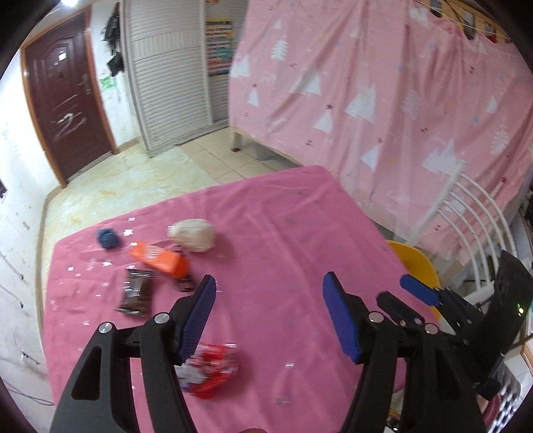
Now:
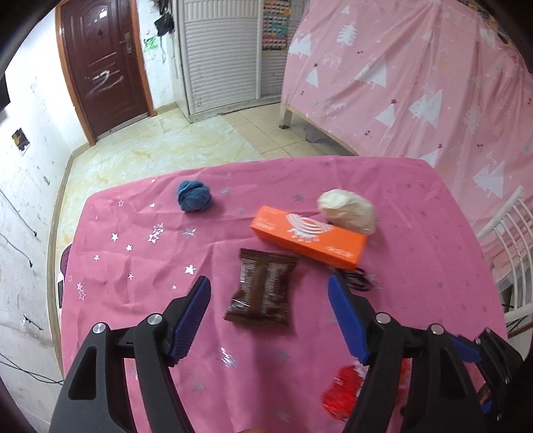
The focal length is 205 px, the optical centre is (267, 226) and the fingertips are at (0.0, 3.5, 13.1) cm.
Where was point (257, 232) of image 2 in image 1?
[137, 258]
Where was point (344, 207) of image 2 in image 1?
[177, 234]
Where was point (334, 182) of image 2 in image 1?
[199, 212]
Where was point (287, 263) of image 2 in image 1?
[148, 277]
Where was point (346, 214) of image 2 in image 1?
[180, 239]
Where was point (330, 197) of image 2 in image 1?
[172, 228]
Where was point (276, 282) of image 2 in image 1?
[141, 290]
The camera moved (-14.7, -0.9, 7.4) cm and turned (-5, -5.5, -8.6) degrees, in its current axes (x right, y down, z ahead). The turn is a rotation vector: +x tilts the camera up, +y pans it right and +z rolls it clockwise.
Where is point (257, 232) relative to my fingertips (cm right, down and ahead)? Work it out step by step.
Same point in image 1: (137, 258)
Lens distortion: too large to triangulate
Depth ≈ 17.3 cm
Right of the camera = (x - centre x) * depth / focal length = (257 - 267) * 17.3 / 205 = -0.8 cm
Down from the camera = (y - centre y) * depth / focal length = (232 - 226) * 17.3 / 205 = 0.5 cm
From the fingertips = (right, down, depth) - fingertips = (-0.8, 0.5, 17.3) - (0.0, 3.5, 13.1) = (-0.8, -3.0, 4.2) cm
Is that point where the fingertips would close? no
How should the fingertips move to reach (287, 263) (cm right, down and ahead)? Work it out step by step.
Same point in image 1: (148, 277)
Lens distortion: too large to triangulate
Depth ≈ 16.1 cm
Right of the camera = (x - centre x) * depth / focal length = (287 - 267) * 16.1 / 205 = 1.6 cm
Down from the camera = (y - centre y) * depth / focal length = (263 - 226) * 16.1 / 205 = 2.9 cm
From the fingertips = (right, down, depth) - fingertips = (1.6, 2.9, 16.1) - (0.0, 3.5, 13.1) = (1.6, -0.6, 3.0) cm
Is that point where the fingertips would close? no
